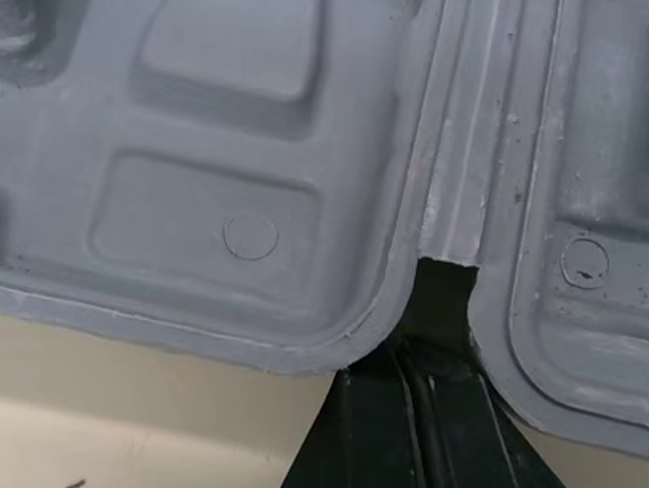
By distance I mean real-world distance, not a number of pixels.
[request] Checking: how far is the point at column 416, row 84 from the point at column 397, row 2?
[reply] 18 millimeters
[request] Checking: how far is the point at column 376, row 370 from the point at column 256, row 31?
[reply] 57 millimeters
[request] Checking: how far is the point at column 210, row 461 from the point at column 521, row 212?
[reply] 57 millimeters
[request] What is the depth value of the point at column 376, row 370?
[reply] 82 millimeters
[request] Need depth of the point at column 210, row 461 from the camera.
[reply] 92 millimeters
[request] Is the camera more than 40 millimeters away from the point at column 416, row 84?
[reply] yes
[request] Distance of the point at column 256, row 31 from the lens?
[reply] 103 millimeters
